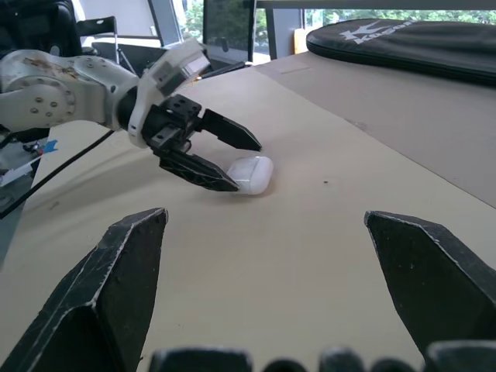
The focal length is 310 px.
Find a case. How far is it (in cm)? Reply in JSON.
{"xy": [253, 173], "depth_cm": 28.6}
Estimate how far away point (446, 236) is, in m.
0.072
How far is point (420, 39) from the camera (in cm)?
50.7
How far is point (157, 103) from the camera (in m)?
0.275
